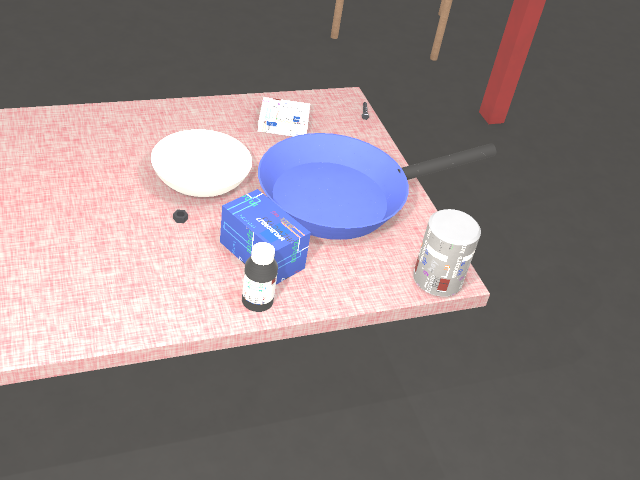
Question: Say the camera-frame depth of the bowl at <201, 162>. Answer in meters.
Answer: 1.3 metres

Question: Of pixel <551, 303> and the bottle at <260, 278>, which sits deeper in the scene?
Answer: pixel <551, 303>

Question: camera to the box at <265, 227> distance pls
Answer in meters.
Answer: 1.1 metres

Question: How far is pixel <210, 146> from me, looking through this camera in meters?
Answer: 1.3 metres

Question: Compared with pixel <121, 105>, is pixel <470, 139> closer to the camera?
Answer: no

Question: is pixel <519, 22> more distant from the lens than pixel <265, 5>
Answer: no

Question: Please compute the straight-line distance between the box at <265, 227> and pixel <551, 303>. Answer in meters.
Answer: 1.2 metres

